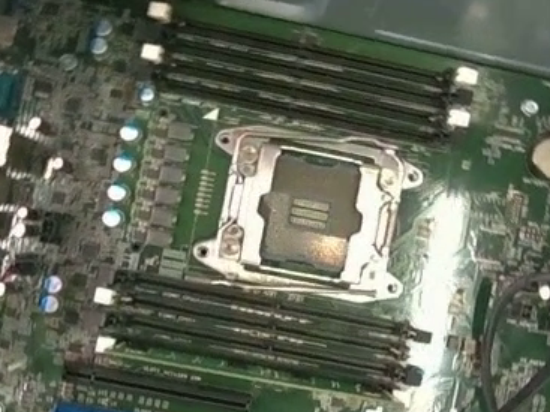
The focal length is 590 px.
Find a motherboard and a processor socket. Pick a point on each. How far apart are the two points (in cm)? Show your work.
Motherboard: pixel (254, 222), depth ≈ 28.3 cm
Processor socket: pixel (310, 207), depth ≈ 28.7 cm
Difference in the image plane ≈ 2.8 cm
Depth difference = 28.7 − 28.3 = 0.4 cm
Total distance = √(difference in the image plane² + depth difference²) = √(2.8² + 0.4²) = 2.8 cm
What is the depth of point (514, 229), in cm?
29.5
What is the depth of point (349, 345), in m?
0.286
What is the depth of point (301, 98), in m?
0.289
